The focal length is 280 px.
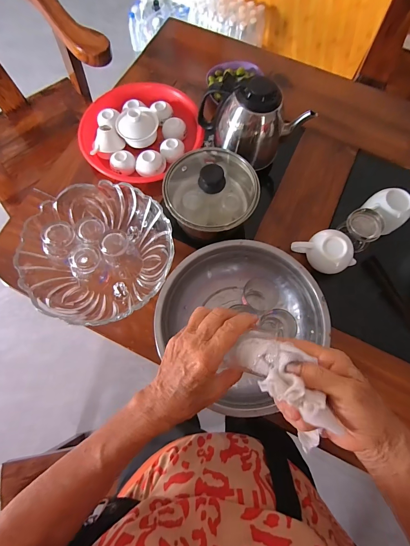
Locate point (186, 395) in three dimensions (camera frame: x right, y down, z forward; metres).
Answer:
(-0.018, 0.116, 0.269)

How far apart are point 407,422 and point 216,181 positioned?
0.492m

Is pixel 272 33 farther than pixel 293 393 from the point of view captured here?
Yes

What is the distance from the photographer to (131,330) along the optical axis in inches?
20.92

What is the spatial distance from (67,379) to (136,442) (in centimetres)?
104.6

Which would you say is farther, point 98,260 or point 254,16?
point 254,16

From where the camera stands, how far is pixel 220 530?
0.860 feet

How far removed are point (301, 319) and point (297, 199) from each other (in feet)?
0.834

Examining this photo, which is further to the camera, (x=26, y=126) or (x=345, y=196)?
(x=26, y=126)

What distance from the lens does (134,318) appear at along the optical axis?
55.2cm

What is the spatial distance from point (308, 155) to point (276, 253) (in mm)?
283

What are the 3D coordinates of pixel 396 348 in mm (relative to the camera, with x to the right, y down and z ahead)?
(339, 134, 501)

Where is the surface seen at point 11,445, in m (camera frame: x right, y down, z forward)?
(-0.749, 0.666, 1.094)

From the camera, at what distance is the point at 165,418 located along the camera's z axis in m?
0.270

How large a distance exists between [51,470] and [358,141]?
76.2 centimetres

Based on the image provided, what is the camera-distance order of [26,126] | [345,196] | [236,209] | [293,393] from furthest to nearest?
[26,126], [345,196], [236,209], [293,393]

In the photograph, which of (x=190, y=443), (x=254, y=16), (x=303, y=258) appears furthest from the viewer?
(x=254, y=16)

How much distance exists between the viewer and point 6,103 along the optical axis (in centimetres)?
104.4

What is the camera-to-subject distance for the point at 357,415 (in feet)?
0.766

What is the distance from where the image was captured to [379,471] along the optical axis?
0.826 ft

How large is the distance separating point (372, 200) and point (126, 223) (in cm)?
46.0

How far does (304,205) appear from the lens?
0.576 m

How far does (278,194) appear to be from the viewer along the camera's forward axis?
0.587 metres
